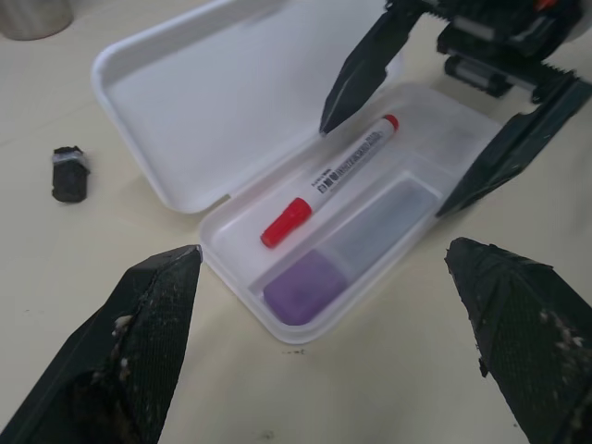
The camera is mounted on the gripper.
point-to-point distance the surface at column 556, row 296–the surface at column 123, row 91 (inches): 6.9
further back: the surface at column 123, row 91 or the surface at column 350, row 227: surface at column 350, row 227
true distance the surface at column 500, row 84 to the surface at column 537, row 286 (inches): 6.5
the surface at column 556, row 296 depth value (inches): 2.6
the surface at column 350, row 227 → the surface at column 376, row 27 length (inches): 4.3
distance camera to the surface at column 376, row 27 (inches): 7.6
